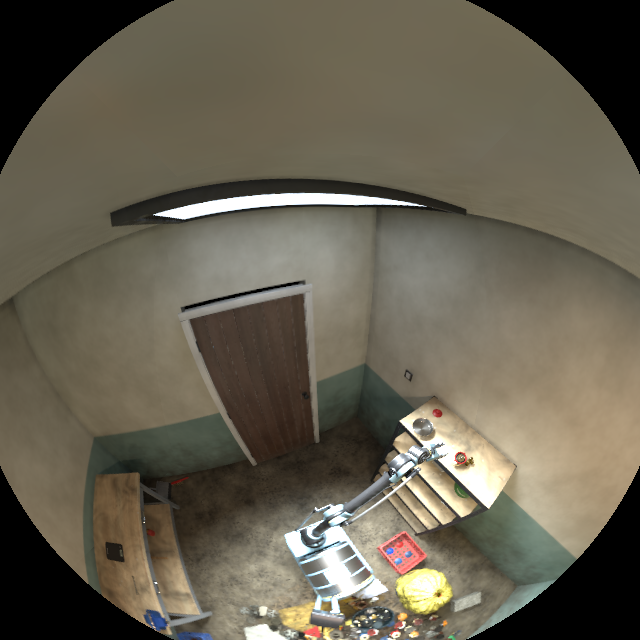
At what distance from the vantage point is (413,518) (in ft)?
4.321

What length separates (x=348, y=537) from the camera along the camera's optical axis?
129.0cm

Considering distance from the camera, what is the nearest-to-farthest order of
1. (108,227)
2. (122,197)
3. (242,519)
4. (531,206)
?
(122,197), (531,206), (108,227), (242,519)

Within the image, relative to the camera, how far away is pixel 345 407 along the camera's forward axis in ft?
8.202

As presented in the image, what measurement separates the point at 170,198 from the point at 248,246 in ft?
3.247

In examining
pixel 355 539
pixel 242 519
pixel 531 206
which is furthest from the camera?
pixel 242 519

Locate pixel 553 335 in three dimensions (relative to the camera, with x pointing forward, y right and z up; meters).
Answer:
(0.570, 1.129, -0.075)

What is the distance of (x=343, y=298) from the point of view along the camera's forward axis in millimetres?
1755

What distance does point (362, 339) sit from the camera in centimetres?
208.2

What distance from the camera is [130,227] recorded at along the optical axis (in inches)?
22.42

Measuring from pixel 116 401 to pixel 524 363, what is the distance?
9.494ft

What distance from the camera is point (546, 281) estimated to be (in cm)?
57.0

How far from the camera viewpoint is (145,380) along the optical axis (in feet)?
3.969

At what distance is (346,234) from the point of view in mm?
1511

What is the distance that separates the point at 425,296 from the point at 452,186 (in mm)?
1128

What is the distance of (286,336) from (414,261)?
1068 mm

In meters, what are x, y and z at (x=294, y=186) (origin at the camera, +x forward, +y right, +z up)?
(0.390, -0.055, 0.286)

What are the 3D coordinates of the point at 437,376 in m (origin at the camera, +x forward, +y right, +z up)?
(1.371, 0.873, -0.420)

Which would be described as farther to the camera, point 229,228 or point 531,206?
point 229,228

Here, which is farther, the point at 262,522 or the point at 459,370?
the point at 262,522

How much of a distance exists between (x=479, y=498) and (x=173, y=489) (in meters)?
3.034

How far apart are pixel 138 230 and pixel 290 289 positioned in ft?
3.493

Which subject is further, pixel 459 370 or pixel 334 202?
pixel 459 370
